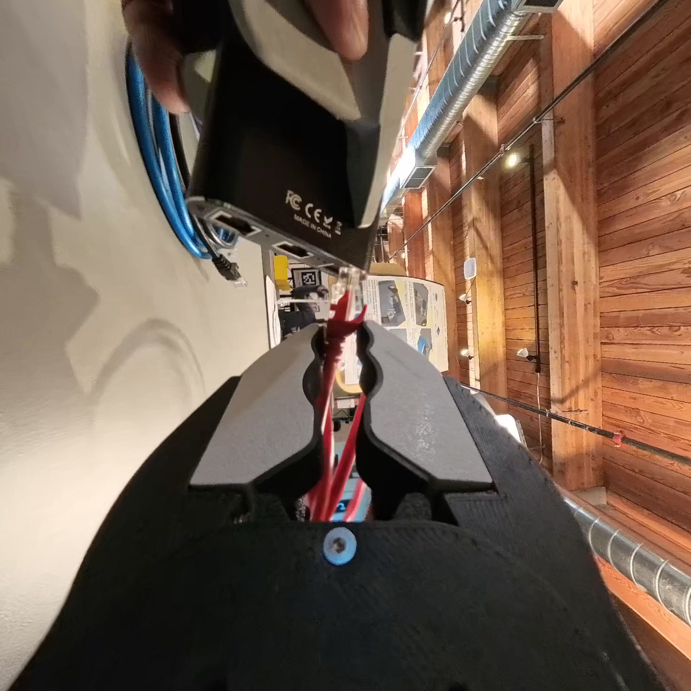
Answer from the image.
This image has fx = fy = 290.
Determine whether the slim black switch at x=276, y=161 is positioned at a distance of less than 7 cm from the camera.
No
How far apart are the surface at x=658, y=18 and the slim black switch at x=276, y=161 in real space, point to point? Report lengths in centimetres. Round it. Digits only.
357
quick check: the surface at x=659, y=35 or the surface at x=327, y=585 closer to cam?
surface at x=327, y=585
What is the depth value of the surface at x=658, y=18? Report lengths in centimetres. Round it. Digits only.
197
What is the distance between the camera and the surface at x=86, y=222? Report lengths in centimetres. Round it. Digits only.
12
